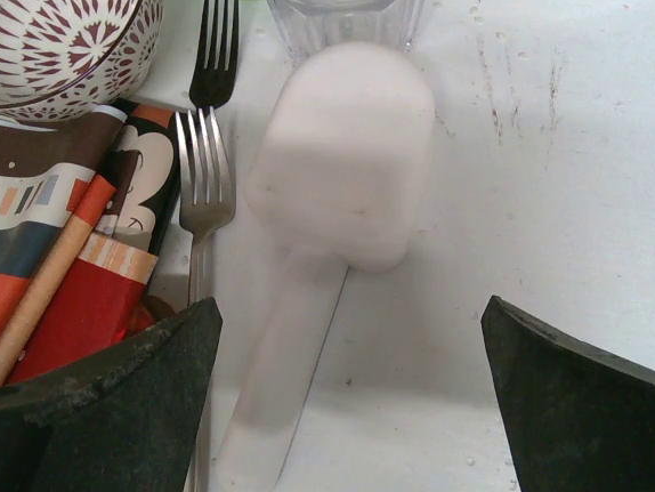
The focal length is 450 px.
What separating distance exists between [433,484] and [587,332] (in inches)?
3.23

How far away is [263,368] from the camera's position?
172 mm

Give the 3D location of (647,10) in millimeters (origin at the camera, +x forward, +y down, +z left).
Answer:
(210, -109, -148)

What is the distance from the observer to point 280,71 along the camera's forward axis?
0.751 feet

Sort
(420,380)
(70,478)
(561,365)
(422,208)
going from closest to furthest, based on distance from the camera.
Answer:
(70,478), (561,365), (420,380), (422,208)

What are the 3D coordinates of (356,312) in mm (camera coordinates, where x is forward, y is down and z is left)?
(186, 28, -12)

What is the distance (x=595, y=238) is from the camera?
0.181 meters

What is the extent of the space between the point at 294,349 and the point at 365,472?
0.053 meters

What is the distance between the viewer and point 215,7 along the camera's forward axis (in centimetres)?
23.3

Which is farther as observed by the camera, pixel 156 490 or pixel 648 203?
pixel 648 203

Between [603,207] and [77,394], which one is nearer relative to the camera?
[77,394]

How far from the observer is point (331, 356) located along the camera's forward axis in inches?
7.16

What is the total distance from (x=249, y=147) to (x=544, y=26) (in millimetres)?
153

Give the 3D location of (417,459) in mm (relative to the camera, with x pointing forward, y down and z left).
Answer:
(165, 80, -34)

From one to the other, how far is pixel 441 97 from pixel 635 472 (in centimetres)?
17.7

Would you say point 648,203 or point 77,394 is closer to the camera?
point 77,394

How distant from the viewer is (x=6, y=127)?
0.224 meters

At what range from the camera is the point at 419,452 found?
166 millimetres

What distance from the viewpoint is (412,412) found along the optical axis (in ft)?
0.560

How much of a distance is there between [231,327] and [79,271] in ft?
0.227

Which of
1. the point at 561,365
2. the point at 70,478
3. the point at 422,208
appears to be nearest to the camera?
the point at 70,478

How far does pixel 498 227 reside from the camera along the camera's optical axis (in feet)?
0.619

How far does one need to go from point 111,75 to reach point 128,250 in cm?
7.5
